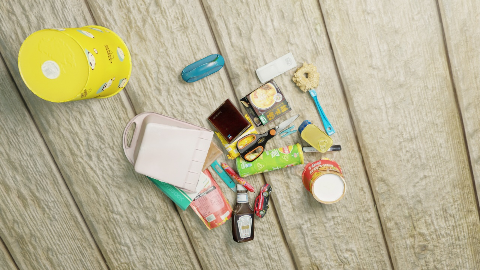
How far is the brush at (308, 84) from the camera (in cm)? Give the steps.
Edges: (296, 70), (335, 132)
Actual size parallel to the image plane ≈ 23.2 cm
Apparent size = sqrt((335 - 296)^2 + (132 - 70)^2) = 73 px
Focal length ≈ 340 px
Depth = focal length * actual size / apparent size = 340 * 23.2 / 73 = 108.1 cm
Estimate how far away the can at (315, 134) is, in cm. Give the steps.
Edges: (300, 125), (329, 147)
Actual size parallel to the image plane ≈ 11.8 cm
Apparent size = sqrt((329 - 300)^2 + (147 - 125)^2) = 36 px
Depth = focal length * actual size / apparent size = 340 * 11.8 / 36 = 111.4 cm
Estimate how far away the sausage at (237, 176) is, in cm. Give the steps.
Edges: (221, 163), (254, 192)
Actual size parallel to the image plane ≈ 14.7 cm
Apparent size = sqrt((254 - 221)^2 + (192 - 163)^2) = 44 px
Depth = focal length * actual size / apparent size = 340 * 14.7 / 44 = 113.6 cm
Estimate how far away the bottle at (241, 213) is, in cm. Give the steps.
Edges: (241, 184), (241, 242)
Actual size parallel to the image plane ≈ 19.7 cm
Apparent size = 242 - 184 = 58 px
Depth = focal length * actual size / apparent size = 340 * 19.7 / 58 = 115.5 cm
